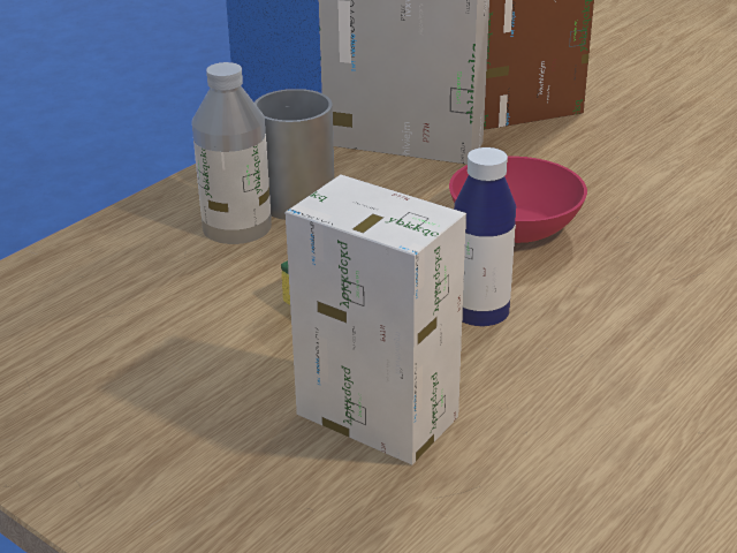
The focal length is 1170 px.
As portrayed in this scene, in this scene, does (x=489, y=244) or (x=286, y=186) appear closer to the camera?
(x=489, y=244)

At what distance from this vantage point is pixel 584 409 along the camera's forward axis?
0.858 metres

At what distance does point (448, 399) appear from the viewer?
2.712 feet

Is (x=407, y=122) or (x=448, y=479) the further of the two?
(x=407, y=122)

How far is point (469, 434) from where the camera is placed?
2.741ft

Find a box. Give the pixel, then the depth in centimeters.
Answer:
[377, 313], 75.9 centimeters

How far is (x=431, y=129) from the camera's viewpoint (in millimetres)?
1181

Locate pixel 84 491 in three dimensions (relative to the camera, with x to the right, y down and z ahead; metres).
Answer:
(-0.192, 0.145, 0.791)

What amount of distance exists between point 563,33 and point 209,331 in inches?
20.80

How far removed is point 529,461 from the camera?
81.1cm

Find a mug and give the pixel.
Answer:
[297, 145]

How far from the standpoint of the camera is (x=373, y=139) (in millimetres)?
1208

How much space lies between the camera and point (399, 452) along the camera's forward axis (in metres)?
0.810

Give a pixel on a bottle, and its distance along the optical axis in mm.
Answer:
[232, 160], 1017 mm

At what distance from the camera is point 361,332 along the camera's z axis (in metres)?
0.776

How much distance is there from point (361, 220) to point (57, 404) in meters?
0.286

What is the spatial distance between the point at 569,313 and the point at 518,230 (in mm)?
96

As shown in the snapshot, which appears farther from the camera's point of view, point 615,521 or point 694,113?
point 694,113

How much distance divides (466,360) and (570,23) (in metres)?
0.474

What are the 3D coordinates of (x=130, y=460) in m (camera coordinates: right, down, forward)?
(-0.166, 0.128, 0.817)
